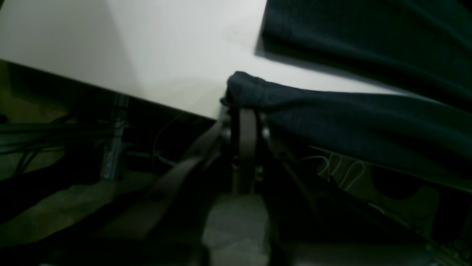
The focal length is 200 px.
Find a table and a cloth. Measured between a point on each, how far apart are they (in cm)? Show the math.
Table: at (166, 48), depth ≈ 17.3 cm
Cloth: at (368, 118), depth ≈ 15.9 cm
Gap across the image ≈ 17.8 cm
Depth gap = 17.3 − 15.9 = 1.4 cm
Distance = √(gap across the image² + depth gap²) = √(17.8² + 1.4²) = 17.9 cm
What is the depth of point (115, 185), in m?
0.90
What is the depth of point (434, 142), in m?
0.16
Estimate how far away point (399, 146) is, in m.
0.16
